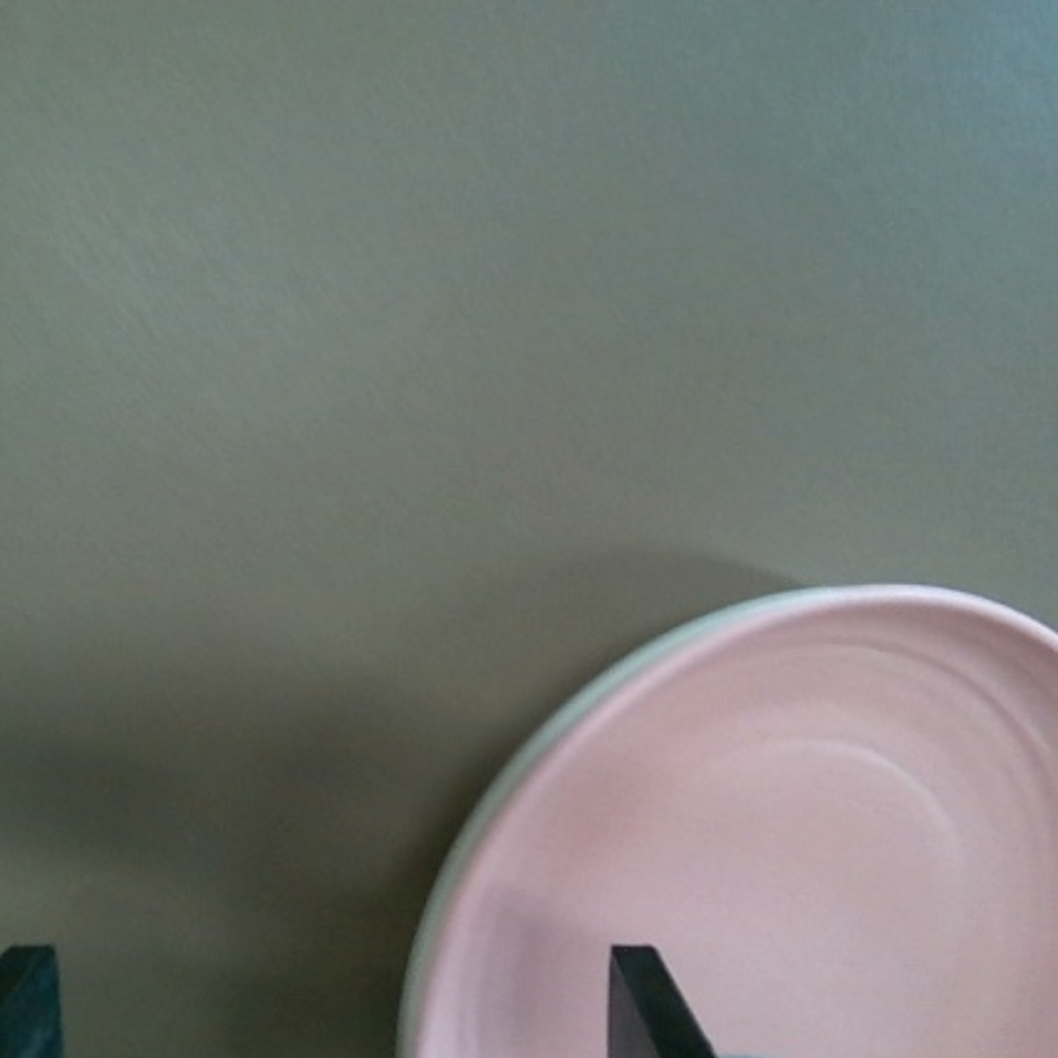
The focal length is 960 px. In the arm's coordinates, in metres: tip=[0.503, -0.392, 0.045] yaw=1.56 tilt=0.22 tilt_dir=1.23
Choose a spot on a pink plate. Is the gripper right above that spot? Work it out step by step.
Pink plate: at (831, 893)
Going straight down, the gripper lands at: (301, 852)
Error right in the picture ≈ 0.126 m
Error up in the picture ≈ -0.020 m
Picture right, in the arm's axes = (cos(yaw), sin(yaw)) = (cos(1.56), sin(1.56)) = (0.011, 1.000)
Picture up, in the arm's axes = (-sin(yaw), cos(yaw)) = (-1.000, 0.011)
Move = error right × picture right + error up × picture up = 0.126 × (0.011, 1.000) + (-0.020) × (-1.000, 0.011) = (0.021, 0.126) m
Target = tip + move = (0.503, -0.392) + (0.021, 0.126) = (0.524, -0.266) m
Distance to move = √(0.021² + 0.126²) = 0.128 m
Lined up (within 0.02 m)? 0.128 ≥ 0.02, so no
